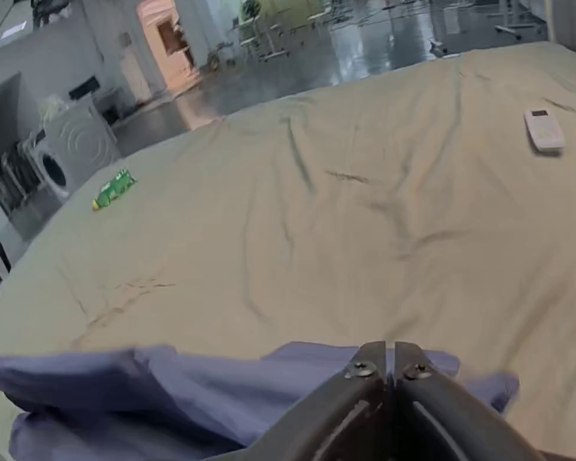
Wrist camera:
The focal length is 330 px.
Query: Which of these is closer to the viewer: the spot at pixel (x=508, y=341) or the spot at pixel (x=533, y=114)? Answer in JSON.
Result: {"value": "spot at pixel (x=508, y=341)"}
Query: What is the distance between the camera and the spot at pixel (x=419, y=135), in cm? Answer in JSON.
Result: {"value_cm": 53.1}
Query: Quick check: how far is the spot at pixel (x=419, y=135) from the spot at pixel (x=170, y=264), in cm? Answer in JSON.
Result: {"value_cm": 47.9}
